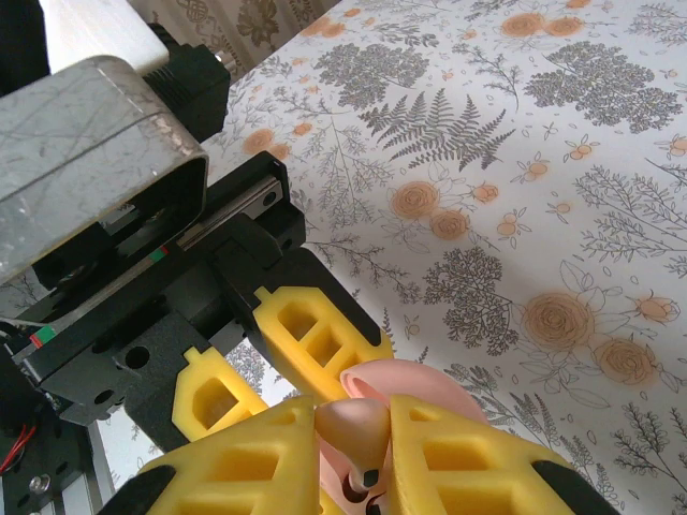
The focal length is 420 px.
1. From the camera, how far is the point at x=303, y=116 in centimetres? Format: JSON
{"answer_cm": 47.3}
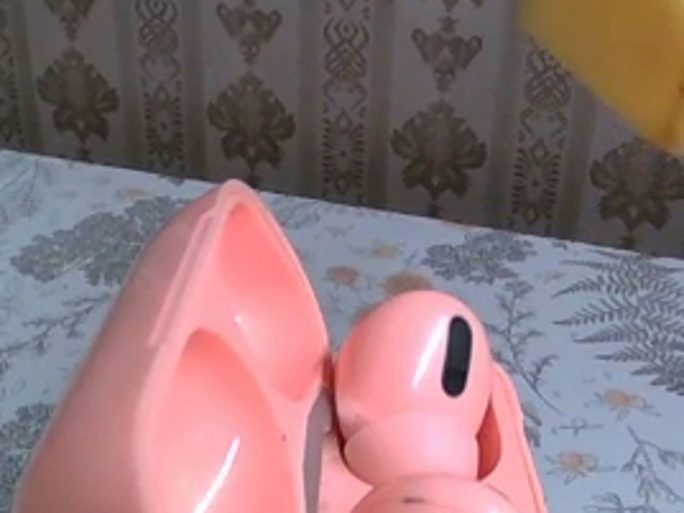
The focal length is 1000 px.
2. From the camera, how far is the point at x=85, y=271 in centimetres? Format: JSON
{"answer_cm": 58.2}
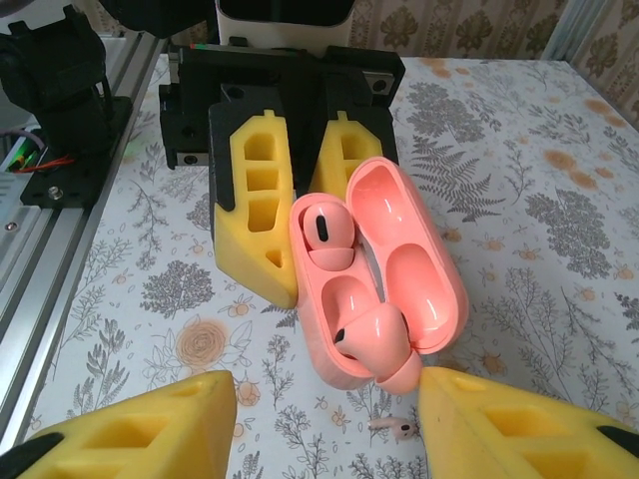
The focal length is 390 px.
3. From the camera, how far is the point at x=37, y=275 in centimetres? Format: JSON
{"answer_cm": 34.7}
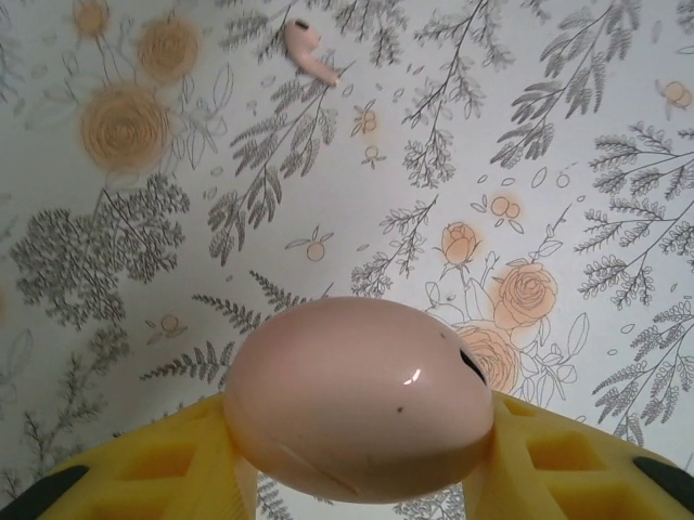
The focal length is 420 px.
4. From the camera, how far is the point at x=93, y=421 in centimetres? Format: JSON
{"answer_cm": 18.9}
